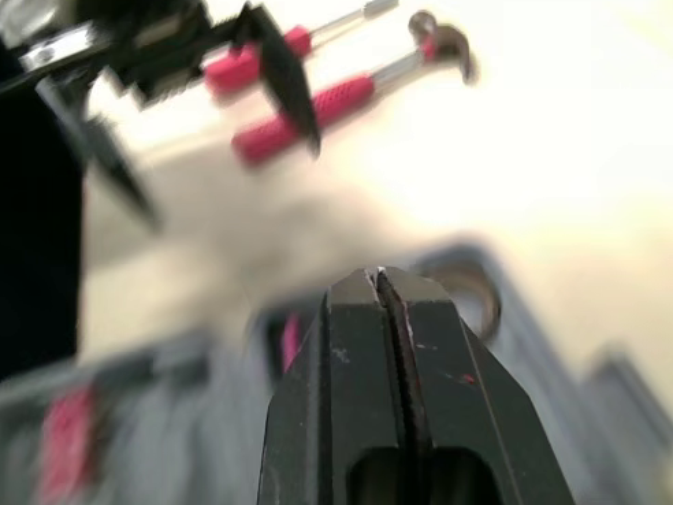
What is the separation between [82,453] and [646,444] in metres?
0.236

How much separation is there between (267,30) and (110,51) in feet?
0.238

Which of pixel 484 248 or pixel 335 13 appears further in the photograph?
pixel 335 13

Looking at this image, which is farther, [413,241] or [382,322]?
[413,241]

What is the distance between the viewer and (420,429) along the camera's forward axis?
0.061 m

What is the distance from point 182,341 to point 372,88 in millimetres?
220

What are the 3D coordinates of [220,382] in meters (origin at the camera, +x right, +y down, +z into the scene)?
(-0.053, 0.060, 0.247)

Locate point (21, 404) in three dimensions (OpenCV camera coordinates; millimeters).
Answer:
(-152, 73, 256)

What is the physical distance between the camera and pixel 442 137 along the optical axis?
1.176 ft

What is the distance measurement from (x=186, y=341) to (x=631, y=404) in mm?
197

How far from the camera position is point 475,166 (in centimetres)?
33.8

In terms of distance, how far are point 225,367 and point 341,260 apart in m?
0.092

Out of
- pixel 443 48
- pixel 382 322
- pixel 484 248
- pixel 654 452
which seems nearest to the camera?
pixel 382 322

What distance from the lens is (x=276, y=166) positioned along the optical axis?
1.196 ft

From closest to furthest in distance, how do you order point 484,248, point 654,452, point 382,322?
point 382,322 < point 654,452 < point 484,248

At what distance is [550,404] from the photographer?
0.717 ft

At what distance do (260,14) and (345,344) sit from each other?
0.228 metres

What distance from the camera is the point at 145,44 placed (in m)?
0.226

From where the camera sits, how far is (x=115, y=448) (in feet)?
0.784

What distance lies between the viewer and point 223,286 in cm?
30.6

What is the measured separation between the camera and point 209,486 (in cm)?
22.3

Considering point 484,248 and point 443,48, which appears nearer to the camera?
point 484,248

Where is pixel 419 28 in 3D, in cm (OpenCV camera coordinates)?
(6.4, -17.4, 41.3)
